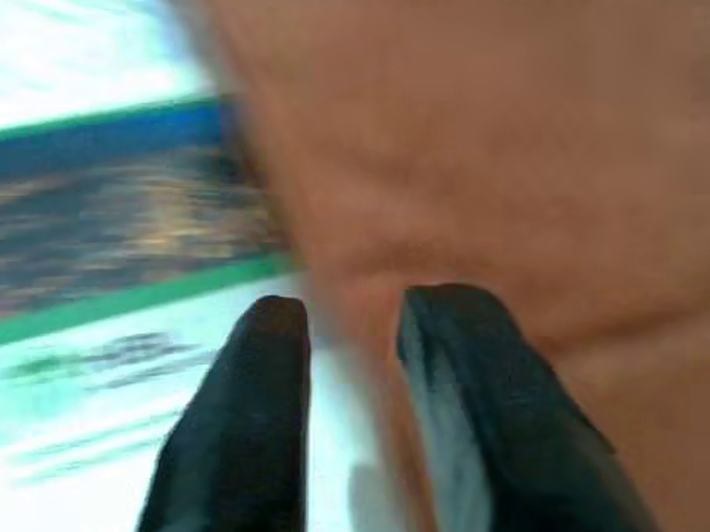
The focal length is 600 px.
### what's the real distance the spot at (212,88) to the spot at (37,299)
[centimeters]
Approximately 11.1 cm.

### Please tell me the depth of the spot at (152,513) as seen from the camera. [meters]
0.058 m from the camera.

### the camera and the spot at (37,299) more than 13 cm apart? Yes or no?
yes

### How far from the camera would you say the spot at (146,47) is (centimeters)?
It's roughly 25.5 cm from the lens.

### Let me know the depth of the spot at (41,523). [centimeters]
Approximately 17.1 cm.

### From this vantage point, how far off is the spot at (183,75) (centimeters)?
Estimated at 25.0 cm.

